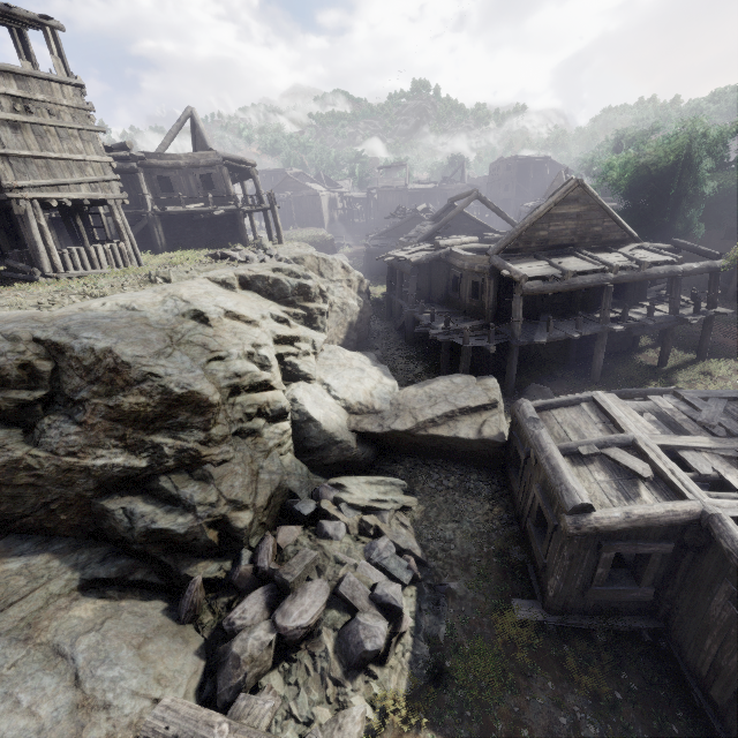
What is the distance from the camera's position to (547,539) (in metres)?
8.43

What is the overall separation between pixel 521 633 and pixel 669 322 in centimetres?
1700

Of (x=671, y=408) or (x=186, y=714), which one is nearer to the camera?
(x=186, y=714)

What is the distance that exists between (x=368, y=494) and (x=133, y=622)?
6.08m

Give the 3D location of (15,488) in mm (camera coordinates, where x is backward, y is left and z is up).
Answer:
(-7539, 7221, -2438)

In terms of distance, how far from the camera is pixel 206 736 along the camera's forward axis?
10.5 ft

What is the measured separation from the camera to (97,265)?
14.6 m

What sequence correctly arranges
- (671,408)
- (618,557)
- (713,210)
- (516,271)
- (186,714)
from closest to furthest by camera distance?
(186,714) → (618,557) → (671,408) → (516,271) → (713,210)

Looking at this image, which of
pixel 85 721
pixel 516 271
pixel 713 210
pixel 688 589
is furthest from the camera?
pixel 713 210

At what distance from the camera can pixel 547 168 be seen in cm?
5466

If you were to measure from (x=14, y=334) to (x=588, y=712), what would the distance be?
13.6 meters

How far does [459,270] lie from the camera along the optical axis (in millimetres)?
20297

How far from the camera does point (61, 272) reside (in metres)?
13.6

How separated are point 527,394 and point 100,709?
16.3m

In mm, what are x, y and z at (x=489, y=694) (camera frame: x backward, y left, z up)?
(-6984, -2281, -6166)

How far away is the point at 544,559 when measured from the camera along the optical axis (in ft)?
27.9

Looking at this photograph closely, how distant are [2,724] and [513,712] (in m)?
8.47

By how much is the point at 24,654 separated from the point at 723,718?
40.4ft

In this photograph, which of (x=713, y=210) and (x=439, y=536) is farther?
(x=713, y=210)

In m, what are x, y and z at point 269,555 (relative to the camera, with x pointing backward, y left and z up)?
(-8.50, 2.30, -4.29)

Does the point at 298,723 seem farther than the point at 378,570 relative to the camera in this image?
No

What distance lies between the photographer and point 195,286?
1239 centimetres

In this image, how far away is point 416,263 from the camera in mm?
20969
